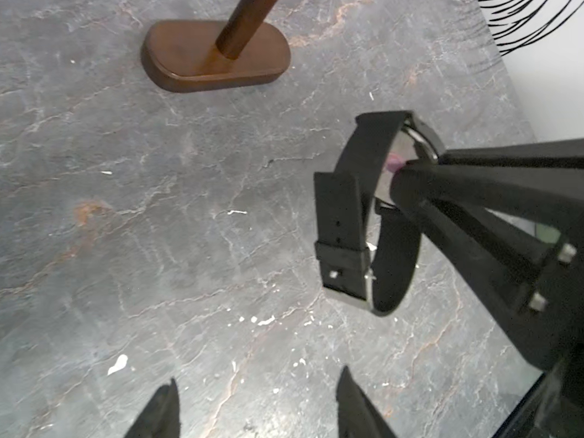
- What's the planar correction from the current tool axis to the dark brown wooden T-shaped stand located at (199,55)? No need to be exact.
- Move the gripper 41 millimetres left and 48 millimetres up.
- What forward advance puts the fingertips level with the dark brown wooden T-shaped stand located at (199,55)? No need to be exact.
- About 217 millimetres, forward only.
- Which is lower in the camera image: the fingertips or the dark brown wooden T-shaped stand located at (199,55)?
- In the camera image, the fingertips appear lower than the dark brown wooden T-shaped stand located at (199,55).
